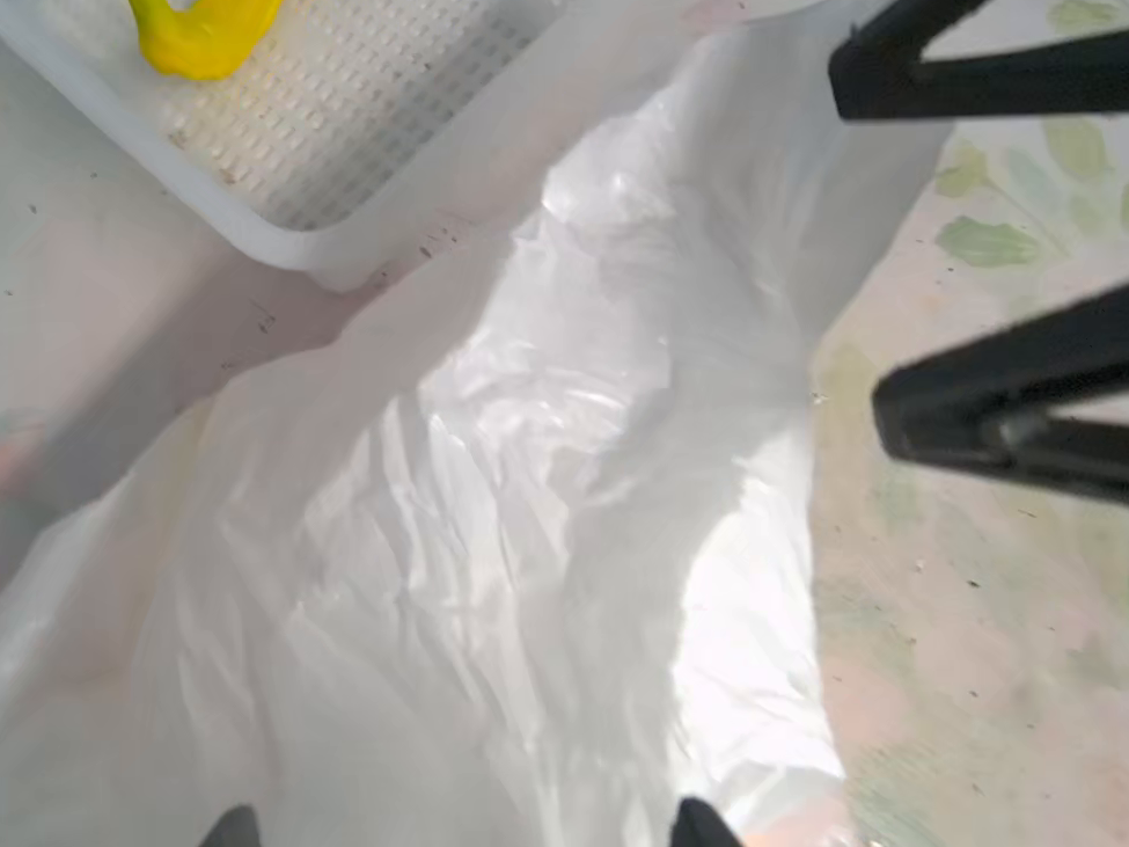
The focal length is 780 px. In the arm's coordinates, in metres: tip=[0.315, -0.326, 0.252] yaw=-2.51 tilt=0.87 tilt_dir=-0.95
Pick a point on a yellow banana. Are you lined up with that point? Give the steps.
Yellow banana: pixel (200, 41)
Going straight down, the gripper lands at: (446, 773)
Error right in the picture ≈ -0.123 m
Error up in the picture ≈ 0.310 m
Picture right, in the arm's axes = (cos(yaw), sin(yaw)) = (cos(-2.51), sin(-2.51)) = (-0.807, -0.590)
Picture up, in the arm's axes = (-sin(yaw), cos(yaw)) = (0.590, -0.807)
Move = error right * picture right + error up * picture up = -0.123 * (-0.807, -0.590) + 0.310 * (0.590, -0.807) = (0.282, -0.178) m
New position = tip + move = (0.315, -0.326) + (0.282, -0.178) = (0.597, -0.504) m
Length of the move = sqrt(0.282^2 + (-0.178)^2) = 0.333 m
Lined up (within 0.02 m)? 0.333 >= 0.02, so no
